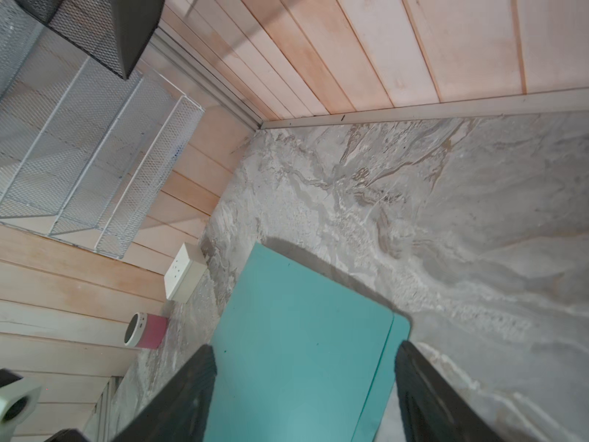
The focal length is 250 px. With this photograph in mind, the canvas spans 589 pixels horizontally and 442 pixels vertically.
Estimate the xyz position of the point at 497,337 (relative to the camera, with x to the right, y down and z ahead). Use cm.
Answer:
(13.1, 7.0, 15.7)

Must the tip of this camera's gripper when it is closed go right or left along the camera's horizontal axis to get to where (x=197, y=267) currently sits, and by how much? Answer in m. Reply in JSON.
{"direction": "left", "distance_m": 0.194}

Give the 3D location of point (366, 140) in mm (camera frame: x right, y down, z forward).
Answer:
(94, -99, 319)

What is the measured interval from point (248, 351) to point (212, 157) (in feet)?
1.59

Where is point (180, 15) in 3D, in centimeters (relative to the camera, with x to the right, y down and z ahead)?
(-20.2, -34.5, 44.0)

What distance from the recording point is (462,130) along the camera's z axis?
0.23 meters

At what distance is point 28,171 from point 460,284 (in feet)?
2.31

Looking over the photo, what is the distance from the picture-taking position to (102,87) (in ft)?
1.64

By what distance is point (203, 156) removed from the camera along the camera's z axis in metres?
0.64

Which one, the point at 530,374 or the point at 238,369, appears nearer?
the point at 530,374

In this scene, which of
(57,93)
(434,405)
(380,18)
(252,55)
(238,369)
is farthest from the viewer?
(57,93)

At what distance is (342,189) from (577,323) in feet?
0.73

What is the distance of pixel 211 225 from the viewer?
583mm

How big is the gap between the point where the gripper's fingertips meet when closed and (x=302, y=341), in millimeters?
184

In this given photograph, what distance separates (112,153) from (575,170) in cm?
68.5

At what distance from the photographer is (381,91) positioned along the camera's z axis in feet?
1.07

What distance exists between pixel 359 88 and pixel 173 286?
0.47 m

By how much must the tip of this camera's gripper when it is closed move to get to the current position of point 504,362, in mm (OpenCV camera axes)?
(128, 33, 55)

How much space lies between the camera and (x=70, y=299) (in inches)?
22.75

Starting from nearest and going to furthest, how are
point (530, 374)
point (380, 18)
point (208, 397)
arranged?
1. point (208, 397)
2. point (530, 374)
3. point (380, 18)

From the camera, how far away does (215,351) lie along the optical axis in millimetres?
365

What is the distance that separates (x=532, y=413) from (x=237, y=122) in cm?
69.3

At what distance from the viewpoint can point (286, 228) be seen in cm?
36.6

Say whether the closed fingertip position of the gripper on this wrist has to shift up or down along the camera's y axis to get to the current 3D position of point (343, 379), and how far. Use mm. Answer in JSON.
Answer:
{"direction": "down", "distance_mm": 81}

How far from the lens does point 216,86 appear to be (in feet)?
1.93

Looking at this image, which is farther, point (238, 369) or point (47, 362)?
point (47, 362)

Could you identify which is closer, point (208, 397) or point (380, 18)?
point (208, 397)
